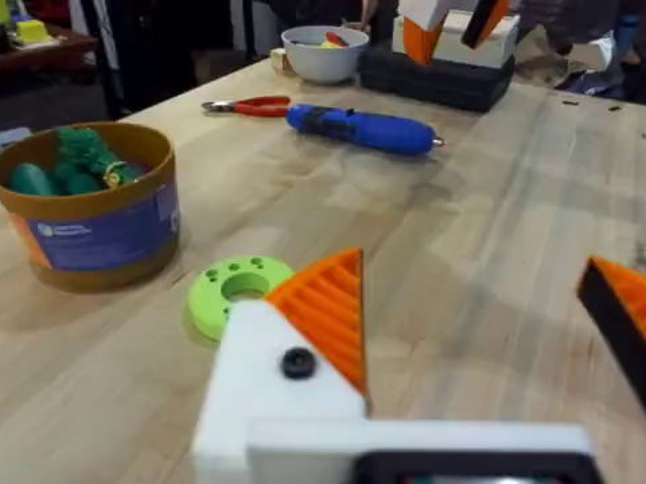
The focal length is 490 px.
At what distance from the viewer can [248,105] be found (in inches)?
29.95

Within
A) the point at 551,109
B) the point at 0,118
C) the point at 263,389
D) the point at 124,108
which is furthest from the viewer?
the point at 0,118

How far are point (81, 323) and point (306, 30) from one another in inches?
27.67

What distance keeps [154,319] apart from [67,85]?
3.725m

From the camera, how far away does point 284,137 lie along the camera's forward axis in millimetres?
689

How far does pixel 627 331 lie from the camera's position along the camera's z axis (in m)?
0.163

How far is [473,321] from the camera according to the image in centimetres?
39.5

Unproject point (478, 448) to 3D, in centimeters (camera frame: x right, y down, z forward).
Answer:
(3.2, 4.3, 9.9)

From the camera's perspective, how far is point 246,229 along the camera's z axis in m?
0.505

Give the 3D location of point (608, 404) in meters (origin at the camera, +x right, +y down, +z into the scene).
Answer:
(0.201, 0.114, 0.330)

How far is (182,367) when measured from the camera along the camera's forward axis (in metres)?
0.361

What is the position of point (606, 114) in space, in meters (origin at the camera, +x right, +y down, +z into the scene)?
(0.468, -0.210, 0.782)

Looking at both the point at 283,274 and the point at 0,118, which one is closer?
the point at 283,274

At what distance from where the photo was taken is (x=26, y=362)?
36.7cm

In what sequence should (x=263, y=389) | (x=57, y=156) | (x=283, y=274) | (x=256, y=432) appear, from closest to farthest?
(x=256, y=432), (x=263, y=389), (x=283, y=274), (x=57, y=156)

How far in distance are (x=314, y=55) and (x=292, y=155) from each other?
0.260m

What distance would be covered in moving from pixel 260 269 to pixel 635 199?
0.451m

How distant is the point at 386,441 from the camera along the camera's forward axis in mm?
99

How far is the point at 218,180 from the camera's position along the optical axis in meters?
0.586

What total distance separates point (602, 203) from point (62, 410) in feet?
1.839

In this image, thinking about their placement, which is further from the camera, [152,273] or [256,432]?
[152,273]

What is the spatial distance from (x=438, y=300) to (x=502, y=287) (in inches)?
2.56

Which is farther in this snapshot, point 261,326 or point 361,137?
point 361,137
